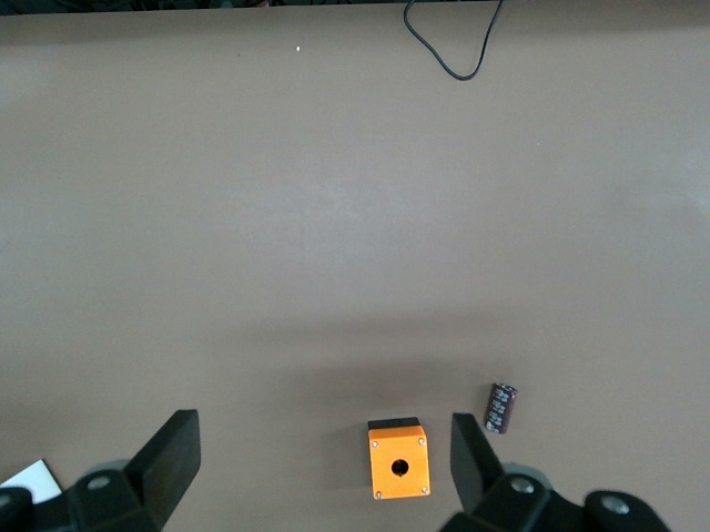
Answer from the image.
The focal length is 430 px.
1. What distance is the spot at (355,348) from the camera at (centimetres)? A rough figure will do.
It's about 59 centimetres away.
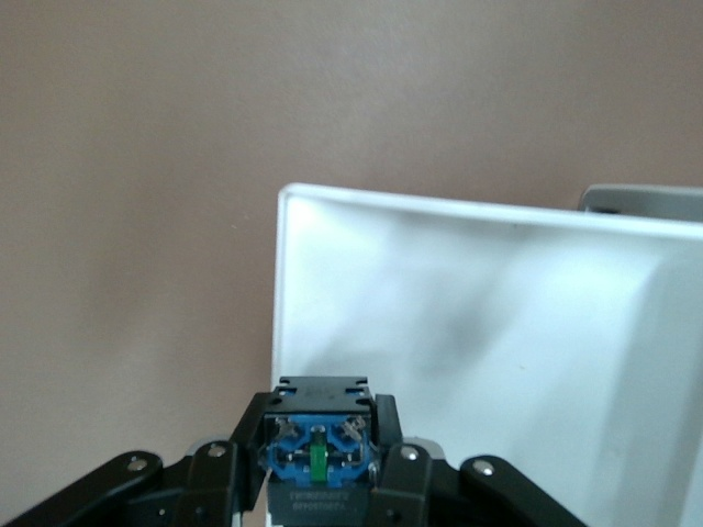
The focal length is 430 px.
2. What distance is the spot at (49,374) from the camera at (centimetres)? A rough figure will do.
It's about 33 centimetres away.
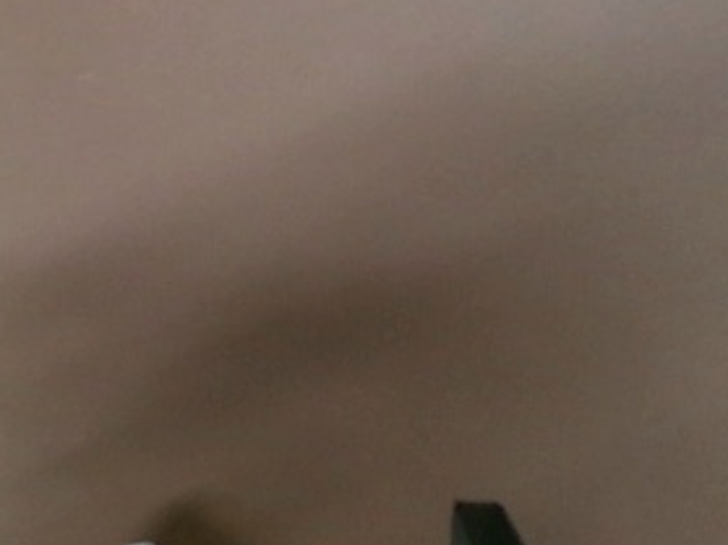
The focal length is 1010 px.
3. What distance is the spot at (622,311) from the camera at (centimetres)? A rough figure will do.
It's about 42 centimetres away.
